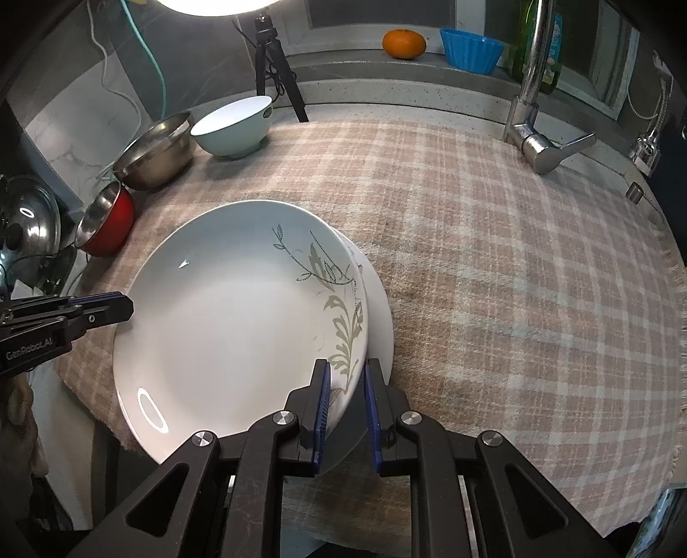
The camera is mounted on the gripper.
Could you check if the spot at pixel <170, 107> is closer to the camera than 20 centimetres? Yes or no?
No.
